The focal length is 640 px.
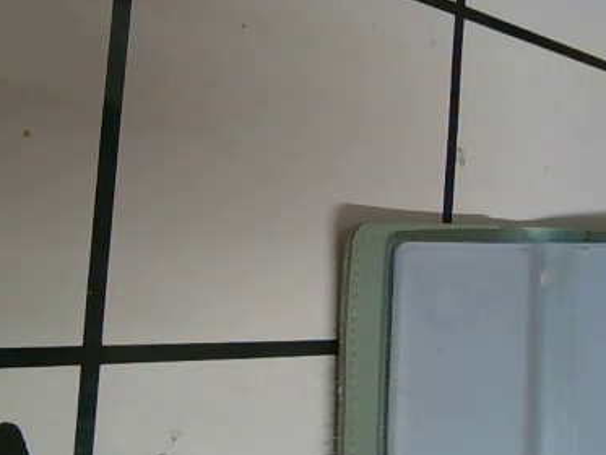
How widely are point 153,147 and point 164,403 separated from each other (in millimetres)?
57

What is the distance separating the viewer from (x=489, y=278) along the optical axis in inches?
7.30

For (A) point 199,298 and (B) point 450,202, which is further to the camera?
(B) point 450,202

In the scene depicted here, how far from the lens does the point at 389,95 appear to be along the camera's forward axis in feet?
0.579

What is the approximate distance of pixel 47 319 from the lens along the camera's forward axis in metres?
0.131

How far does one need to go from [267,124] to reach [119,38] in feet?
0.128

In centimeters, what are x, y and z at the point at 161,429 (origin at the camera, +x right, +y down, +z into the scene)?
(-3.1, 4.5, 14.4)

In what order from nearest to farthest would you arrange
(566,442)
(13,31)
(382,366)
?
(13,31), (382,366), (566,442)

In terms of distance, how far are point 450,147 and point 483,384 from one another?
0.070 meters

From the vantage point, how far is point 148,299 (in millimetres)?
141

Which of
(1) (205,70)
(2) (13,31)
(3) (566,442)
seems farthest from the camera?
(3) (566,442)

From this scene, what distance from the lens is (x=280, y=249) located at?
6.25 inches

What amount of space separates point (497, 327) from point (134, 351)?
0.105 m

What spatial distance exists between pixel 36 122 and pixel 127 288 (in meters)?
0.038

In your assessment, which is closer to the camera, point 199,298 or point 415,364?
point 199,298

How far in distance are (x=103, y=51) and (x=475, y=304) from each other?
118 mm

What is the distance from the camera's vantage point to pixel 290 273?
0.160m

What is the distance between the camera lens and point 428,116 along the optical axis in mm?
184

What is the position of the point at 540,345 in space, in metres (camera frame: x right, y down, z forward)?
(0.074, 0.037, 0.198)

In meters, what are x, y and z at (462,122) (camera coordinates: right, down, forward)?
(0.048, -0.032, 0.192)

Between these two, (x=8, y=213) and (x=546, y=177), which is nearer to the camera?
(x=8, y=213)

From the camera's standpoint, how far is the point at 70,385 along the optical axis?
5.24 inches

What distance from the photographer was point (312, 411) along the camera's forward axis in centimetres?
16.5
